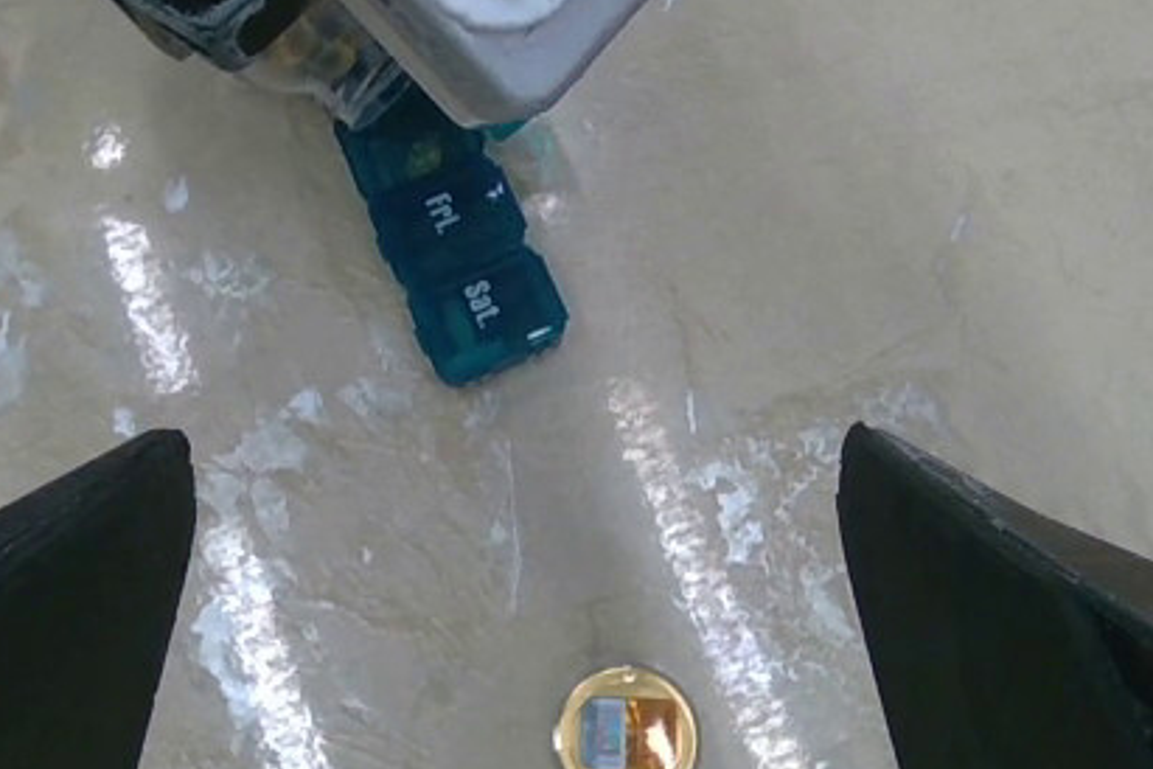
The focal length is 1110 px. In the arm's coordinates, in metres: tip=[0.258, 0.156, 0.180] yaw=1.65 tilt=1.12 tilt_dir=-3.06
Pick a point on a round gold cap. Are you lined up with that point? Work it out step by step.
Round gold cap: pixel (624, 739)
Where the gripper would land, going straight down: (521, 530)
Gap right in the picture ≈ 0.027 m
Gap up in the picture ≈ -0.055 m
Picture right, in the arm's axes = (cos(yaw), sin(yaw)) = (cos(1.65), sin(1.65)) = (-0.079, 0.997)
Picture up, in the arm's axes = (-sin(yaw), cos(yaw)) = (-0.997, -0.079)
Move = gap right * picture right + gap up * picture up = 0.027 * (-0.079, 0.997) + (-0.055) * (-0.997, -0.079) = (0.053, 0.031) m
Target = tip + move = (0.258, 0.156) + (0.053, 0.031) = (0.311, 0.187) m
Distance to move = sqrt(0.053^2 + 0.031^2) = 0.061 m
Lined up (within 0.02 m)? 0.061 >= 0.02, so no
